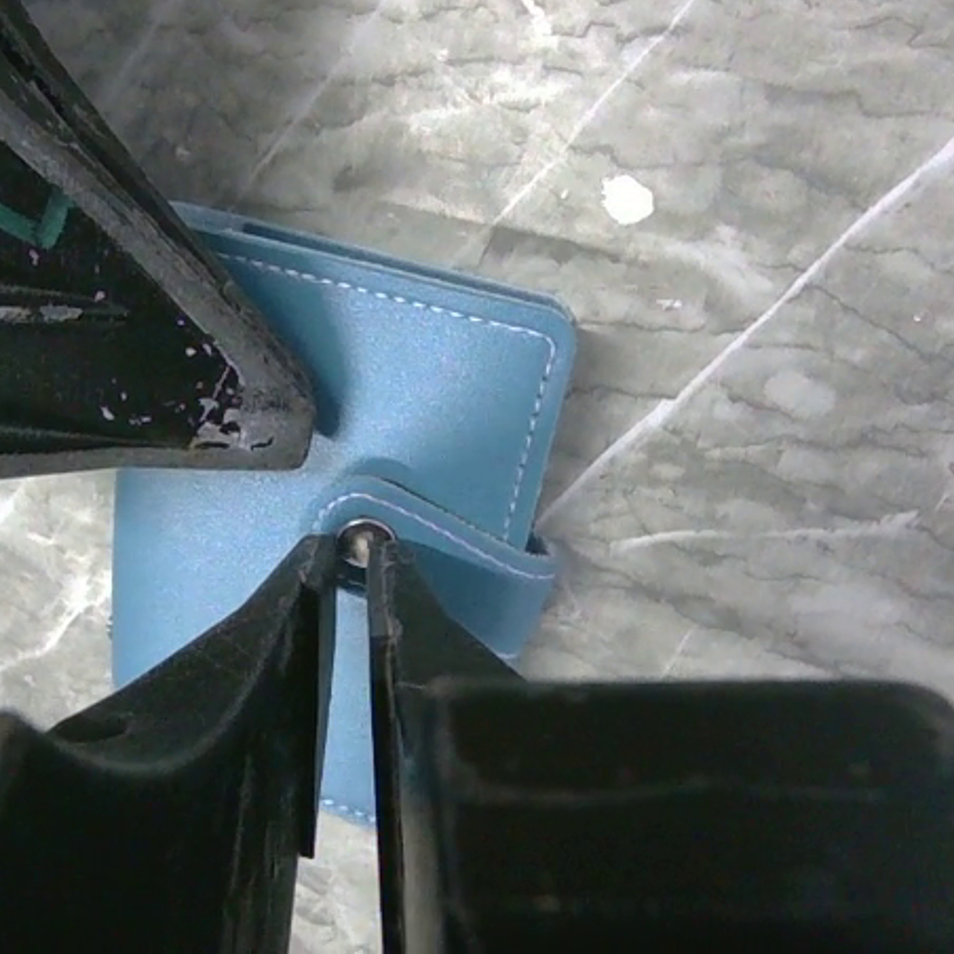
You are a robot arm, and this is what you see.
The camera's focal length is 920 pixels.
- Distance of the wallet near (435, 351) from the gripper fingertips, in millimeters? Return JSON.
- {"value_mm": 36}
